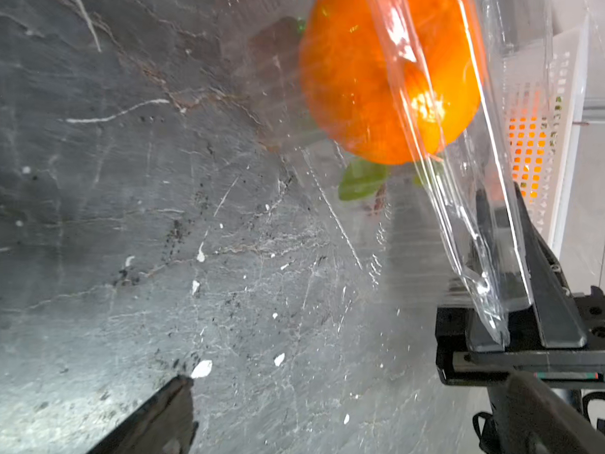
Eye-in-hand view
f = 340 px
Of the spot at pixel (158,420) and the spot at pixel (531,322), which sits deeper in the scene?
The spot at pixel (531,322).
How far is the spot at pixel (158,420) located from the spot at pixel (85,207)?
7.3 centimetres.
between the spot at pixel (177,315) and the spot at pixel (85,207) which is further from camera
The spot at pixel (177,315).
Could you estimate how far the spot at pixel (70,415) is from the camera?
13.5 centimetres.
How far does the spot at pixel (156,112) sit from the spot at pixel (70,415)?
10.4 centimetres.
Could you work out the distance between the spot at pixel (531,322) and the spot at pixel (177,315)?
17.6 centimetres.
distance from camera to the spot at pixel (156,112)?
13.6 centimetres.
